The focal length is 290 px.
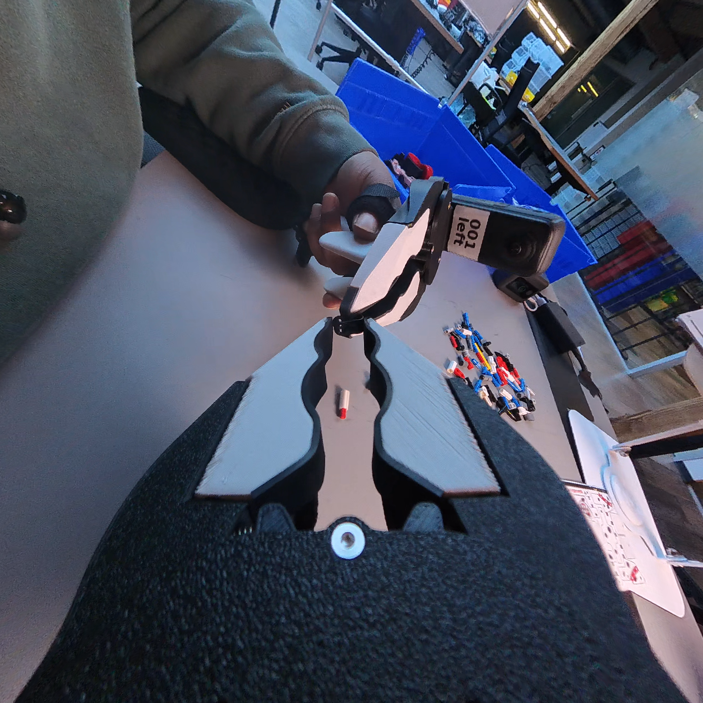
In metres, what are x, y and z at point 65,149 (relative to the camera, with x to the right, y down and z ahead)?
(-0.154, -0.108, 0.158)

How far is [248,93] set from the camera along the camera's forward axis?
237mm

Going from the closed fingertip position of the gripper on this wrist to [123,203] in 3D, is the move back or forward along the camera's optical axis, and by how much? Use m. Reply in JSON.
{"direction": "forward", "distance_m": 0.062}

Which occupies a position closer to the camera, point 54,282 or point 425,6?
point 54,282

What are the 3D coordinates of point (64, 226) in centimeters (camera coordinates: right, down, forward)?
(-16.0, -7.0, 16.4)

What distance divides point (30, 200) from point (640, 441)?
66.7 cm

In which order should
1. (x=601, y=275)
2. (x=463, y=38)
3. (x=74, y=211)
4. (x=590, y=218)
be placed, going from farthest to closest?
1. (x=590, y=218)
2. (x=601, y=275)
3. (x=463, y=38)
4. (x=74, y=211)

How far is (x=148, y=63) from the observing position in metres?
0.224

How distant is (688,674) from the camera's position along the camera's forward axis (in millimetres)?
317

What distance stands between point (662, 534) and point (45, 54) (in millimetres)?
3200

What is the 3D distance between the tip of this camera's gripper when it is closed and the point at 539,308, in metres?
0.569

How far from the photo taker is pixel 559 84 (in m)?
4.021

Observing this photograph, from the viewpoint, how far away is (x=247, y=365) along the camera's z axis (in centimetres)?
21.4

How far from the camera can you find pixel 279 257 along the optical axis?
28.2 centimetres

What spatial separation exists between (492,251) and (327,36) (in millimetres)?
4140

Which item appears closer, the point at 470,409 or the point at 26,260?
the point at 470,409

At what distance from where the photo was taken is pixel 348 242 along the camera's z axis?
0.182m

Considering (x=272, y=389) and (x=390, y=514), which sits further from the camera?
(x=390, y=514)

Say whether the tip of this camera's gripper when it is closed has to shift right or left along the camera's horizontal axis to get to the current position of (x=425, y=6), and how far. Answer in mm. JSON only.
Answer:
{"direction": "right", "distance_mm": 481}

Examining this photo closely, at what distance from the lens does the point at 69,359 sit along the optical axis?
0.526 feet

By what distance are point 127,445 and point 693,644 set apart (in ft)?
2.066

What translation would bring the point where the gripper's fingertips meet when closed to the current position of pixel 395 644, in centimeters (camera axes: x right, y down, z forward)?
(0.6, 5.5, -11.2)

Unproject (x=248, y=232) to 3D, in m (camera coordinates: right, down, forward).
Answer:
(-0.096, -0.111, 0.275)

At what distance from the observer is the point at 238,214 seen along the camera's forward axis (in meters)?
0.279

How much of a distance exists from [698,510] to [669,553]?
3.521m

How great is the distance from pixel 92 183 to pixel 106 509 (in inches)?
7.33

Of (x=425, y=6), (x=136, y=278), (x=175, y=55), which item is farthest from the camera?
(x=425, y=6)
